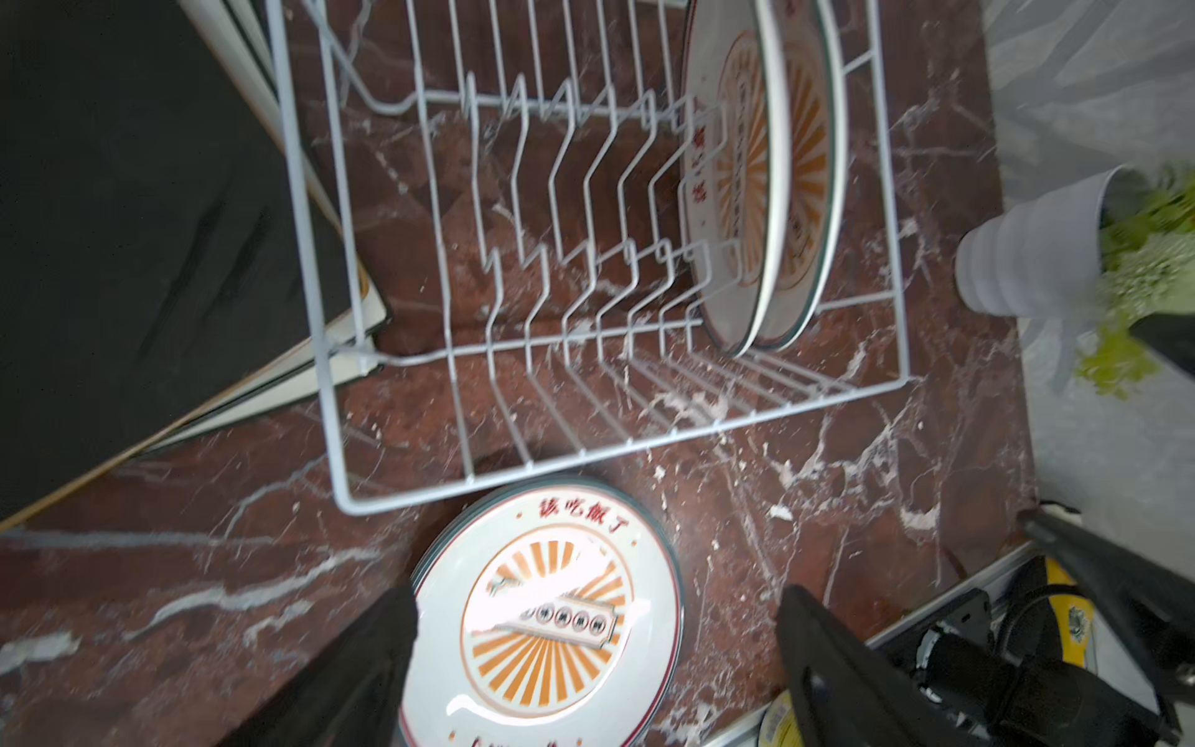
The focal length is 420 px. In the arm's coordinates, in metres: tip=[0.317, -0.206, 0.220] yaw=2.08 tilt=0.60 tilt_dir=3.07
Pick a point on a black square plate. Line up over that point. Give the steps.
Black square plate: pixel (129, 226)
Spot straight below the gripper: (484, 459)
Error right in the image: about -0.169 m
Error up in the image: about 0.120 m
Image right, in the arm's axes = (cos(yaw), sin(yaw)) = (cos(2.08), sin(2.08)) = (-0.487, 0.873)
Image up, in the arm's axes = (-sin(yaw), cos(yaw)) = (-0.873, -0.487)
Move = error right * image right + error up * image up = -0.169 * (-0.487, 0.873) + 0.120 * (-0.873, -0.487) = (-0.022, -0.206) m
Goal = tip + move = (0.317, -0.206) + (-0.022, -0.206) = (0.295, -0.412) m
Distance to move = sqrt((-0.022)^2 + (-0.206)^2) = 0.207 m
Lined up to begin with (within 0.02 m)? 0.207 >= 0.02, so no
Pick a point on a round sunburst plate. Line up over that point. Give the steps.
Round sunburst plate: pixel (543, 615)
Spot straight below the gripper: (484, 459)
Error right in the image: about 0.040 m
Error up in the image: about -0.103 m
Image right, in the arm's axes = (cos(yaw), sin(yaw)) = (cos(2.08), sin(2.08)) = (-0.487, 0.873)
Image up, in the arm's axes = (-sin(yaw), cos(yaw)) = (-0.873, -0.487)
Move = error right * image right + error up * image up = 0.040 * (-0.487, 0.873) + (-0.103) * (-0.873, -0.487) = (0.070, 0.085) m
Goal = tip + move = (0.317, -0.206) + (0.070, 0.085) = (0.387, -0.121) m
Distance to move = sqrt(0.070^2 + 0.085^2) = 0.110 m
Lined up to begin with (within 0.02 m)? 0.110 >= 0.02, so no
